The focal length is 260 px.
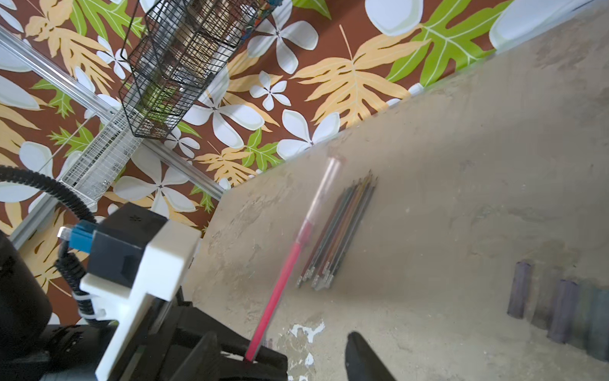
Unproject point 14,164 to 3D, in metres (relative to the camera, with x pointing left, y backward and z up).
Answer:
(0.736, -0.583, 0.061)

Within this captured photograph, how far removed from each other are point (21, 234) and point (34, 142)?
23.4cm

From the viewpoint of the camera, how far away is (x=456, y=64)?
48.1cm

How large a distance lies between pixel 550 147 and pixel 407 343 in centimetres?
24.5

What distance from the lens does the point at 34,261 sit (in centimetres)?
56.9

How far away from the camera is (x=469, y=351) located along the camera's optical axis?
0.808ft

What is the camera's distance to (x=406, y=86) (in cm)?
52.8

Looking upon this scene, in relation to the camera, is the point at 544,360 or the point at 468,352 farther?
the point at 468,352

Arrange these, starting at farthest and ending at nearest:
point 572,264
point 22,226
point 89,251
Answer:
point 22,226
point 572,264
point 89,251

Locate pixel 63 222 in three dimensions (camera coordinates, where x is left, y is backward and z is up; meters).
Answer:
(0.653, -0.632, -0.081)

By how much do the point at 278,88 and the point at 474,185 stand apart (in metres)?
0.427

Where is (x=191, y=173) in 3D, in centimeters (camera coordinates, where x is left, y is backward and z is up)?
(41.9, -91.6, 5.8)

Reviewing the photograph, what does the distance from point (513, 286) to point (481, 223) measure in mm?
68

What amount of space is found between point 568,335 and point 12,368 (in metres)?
0.378

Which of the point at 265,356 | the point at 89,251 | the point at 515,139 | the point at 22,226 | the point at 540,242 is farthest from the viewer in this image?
the point at 22,226

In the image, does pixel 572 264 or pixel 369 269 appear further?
pixel 369 269

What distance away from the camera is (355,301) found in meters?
0.346

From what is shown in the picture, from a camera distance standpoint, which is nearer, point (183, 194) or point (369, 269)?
point (369, 269)

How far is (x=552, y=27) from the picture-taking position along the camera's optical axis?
39.0 centimetres

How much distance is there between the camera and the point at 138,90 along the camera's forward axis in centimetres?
61.7

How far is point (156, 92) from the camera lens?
2.048 ft

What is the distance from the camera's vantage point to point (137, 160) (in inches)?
31.84

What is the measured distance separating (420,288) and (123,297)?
0.292 metres
